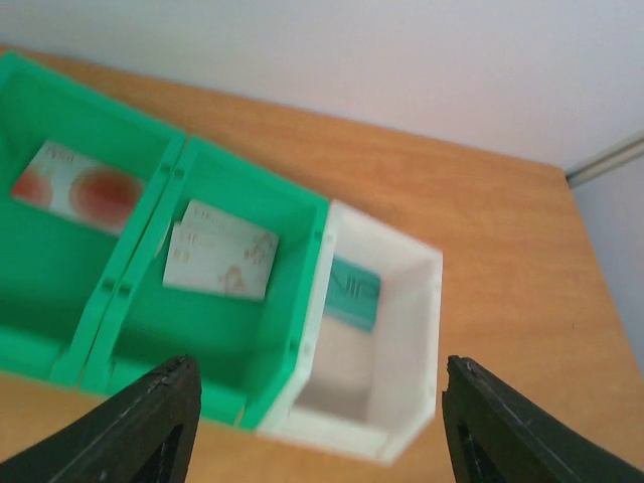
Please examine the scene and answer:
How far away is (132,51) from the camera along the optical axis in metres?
0.355

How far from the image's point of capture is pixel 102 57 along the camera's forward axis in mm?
357

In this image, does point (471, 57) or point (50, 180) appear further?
point (471, 57)

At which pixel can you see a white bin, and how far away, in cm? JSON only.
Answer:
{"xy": [403, 333], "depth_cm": 35.5}

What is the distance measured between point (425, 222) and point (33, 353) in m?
0.401

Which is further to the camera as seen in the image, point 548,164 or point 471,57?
point 548,164

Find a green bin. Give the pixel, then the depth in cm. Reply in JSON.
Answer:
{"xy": [212, 333], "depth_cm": 31.9}

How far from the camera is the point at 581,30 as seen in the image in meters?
0.400

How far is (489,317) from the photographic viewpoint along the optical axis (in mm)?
476

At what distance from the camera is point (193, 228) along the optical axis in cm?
33.9

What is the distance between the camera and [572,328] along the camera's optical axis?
21.39 inches

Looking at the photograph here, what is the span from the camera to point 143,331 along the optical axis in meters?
0.295

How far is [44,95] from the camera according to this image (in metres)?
0.265

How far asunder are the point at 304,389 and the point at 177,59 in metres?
0.324

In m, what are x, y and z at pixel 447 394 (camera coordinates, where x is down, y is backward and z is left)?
(0.039, -0.098, -0.032)

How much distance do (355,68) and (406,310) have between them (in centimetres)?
25.2

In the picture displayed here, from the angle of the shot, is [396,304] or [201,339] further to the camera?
[396,304]

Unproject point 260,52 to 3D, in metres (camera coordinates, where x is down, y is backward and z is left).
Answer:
(-0.178, -0.375, 0.056)

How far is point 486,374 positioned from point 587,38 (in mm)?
478
